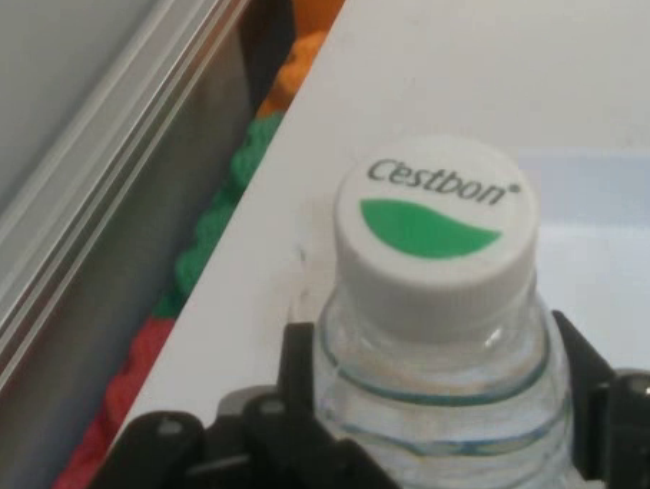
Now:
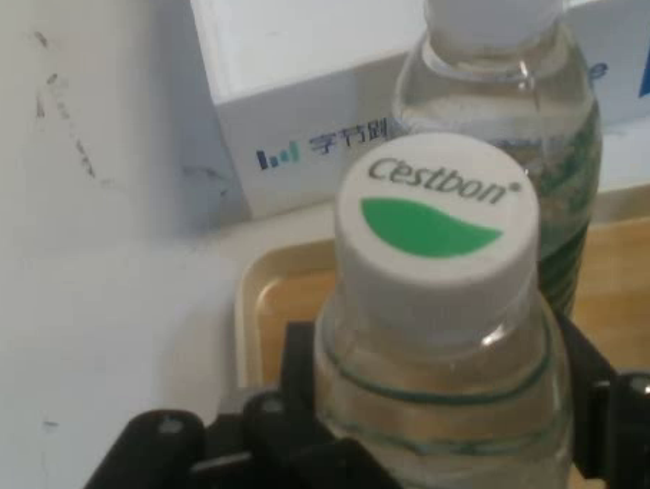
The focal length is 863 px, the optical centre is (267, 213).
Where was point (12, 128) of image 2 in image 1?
[264, 331]
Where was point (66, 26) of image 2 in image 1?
[322, 250]
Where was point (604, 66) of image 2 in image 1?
out of view
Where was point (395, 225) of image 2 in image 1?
moved
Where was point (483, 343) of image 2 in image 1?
moved
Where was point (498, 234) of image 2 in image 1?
moved
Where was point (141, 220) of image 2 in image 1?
hidden
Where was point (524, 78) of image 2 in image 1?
out of view
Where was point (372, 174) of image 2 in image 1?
moved
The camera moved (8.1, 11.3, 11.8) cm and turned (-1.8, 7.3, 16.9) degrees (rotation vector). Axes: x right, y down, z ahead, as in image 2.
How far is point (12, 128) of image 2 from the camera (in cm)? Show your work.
Same point in image 1: (264, 331)
Lens distortion: small
Corrected for the turn = (264, 331) rotated by (1.8, -7.3, -16.9) degrees = (186, 316)
Disparity in y = 316 - 128 = 188 px
Pixels from centre = 316 - 213 = 103 px
Depth = (focal length · move down - pixels from centre · move ahead) / disparity = (863 · 11.3 - 103 · 11.8) / 188 = (9751.9 - 1215.4) / 188 = 8536.5 / 188 = 45.4 cm
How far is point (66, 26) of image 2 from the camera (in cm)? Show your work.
Same point in image 1: (322, 250)
Lens distortion: small
Corrected for the turn = (322, 250) rotated by (1.8, -7.3, -16.9) degrees = (218, 222)
Disparity in y = 222 - 26 = 196 px
Pixels from centre = 222 - 213 = 9 px
Depth = (focal length · move down - pixels from centre · move ahead) / disparity = (863 · 11.3 - 9 · 11.8) / 196 = (9751.9 - 106.2) / 196 = 9645.7 / 196 = 49.2 cm
